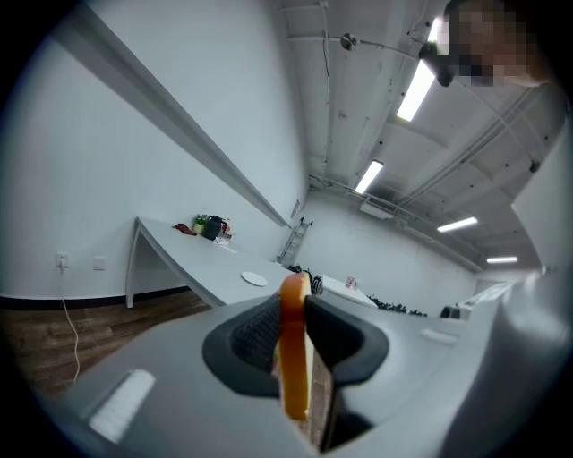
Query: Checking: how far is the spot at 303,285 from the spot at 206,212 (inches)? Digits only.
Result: 55.8
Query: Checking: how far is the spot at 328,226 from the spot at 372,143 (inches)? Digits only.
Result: 103.0
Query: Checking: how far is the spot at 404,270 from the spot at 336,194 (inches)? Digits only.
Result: 132.1
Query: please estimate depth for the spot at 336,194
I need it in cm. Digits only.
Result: 425.6
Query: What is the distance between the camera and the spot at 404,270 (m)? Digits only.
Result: 3.426
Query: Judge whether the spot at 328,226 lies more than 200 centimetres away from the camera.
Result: yes
